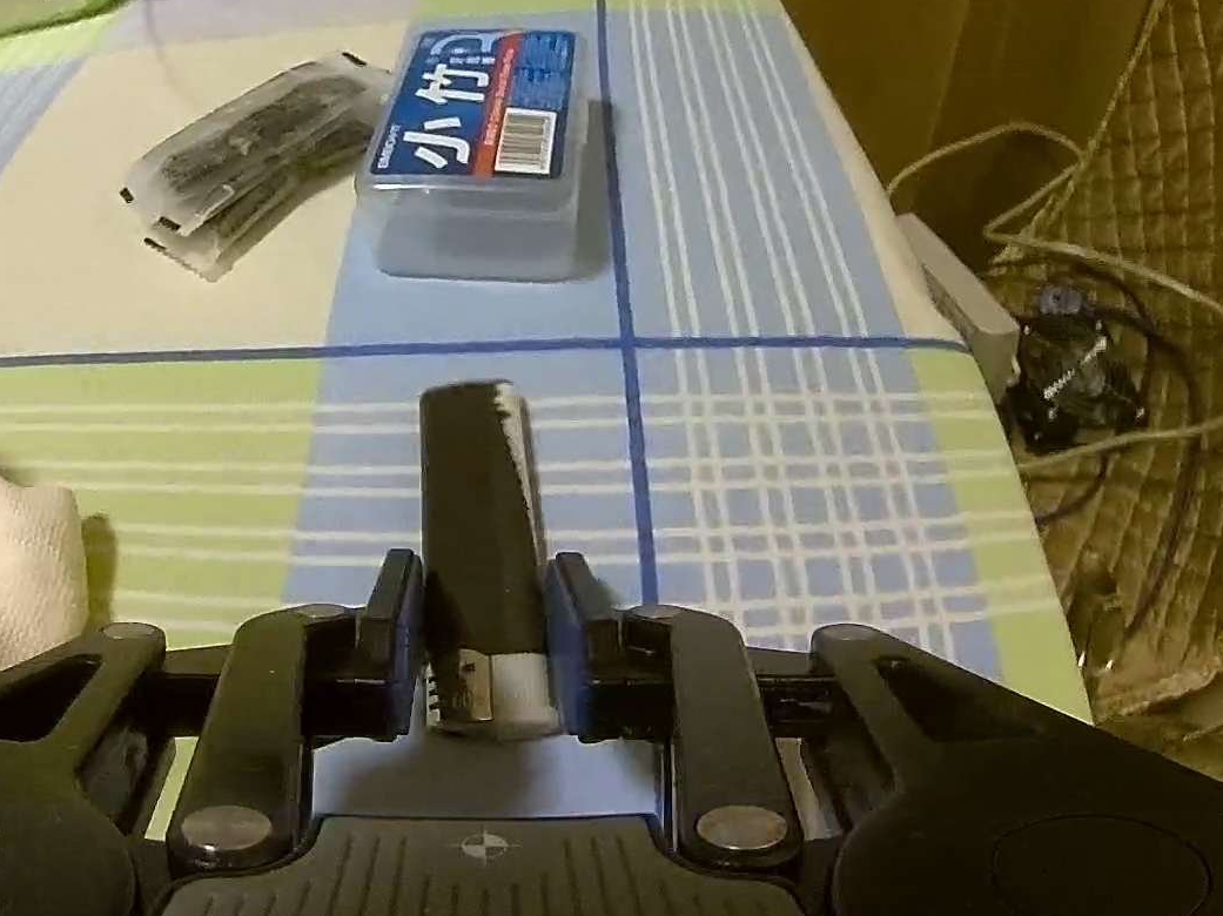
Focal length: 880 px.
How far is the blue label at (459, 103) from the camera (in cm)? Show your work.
Real size ≈ 4.8 cm
Opposite edges: (393, 101), (567, 107)
Apparent size = sqrt((567 - 393)^2 + (107 - 101)^2) = 174 px
Depth = focal length * real size / apparent size = 880 * 4.8 / 174 = 24.3 cm
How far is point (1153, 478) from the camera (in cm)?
51.6
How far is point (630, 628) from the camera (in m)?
0.100
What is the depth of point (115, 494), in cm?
19.6
